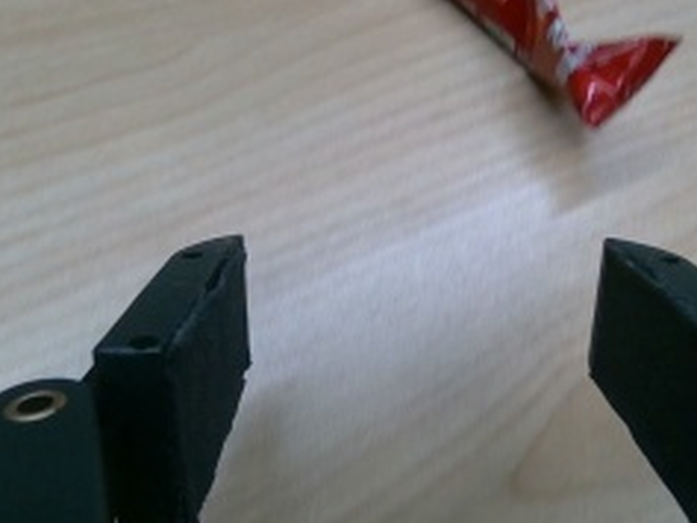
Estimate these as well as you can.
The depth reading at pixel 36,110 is 15.1 cm.
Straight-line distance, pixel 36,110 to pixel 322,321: 8.7 cm.
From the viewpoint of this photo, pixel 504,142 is 15.4 cm away.
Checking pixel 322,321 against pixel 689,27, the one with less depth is pixel 322,321.
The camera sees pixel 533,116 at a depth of 15.9 cm.
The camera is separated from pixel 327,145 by 15.0 cm.
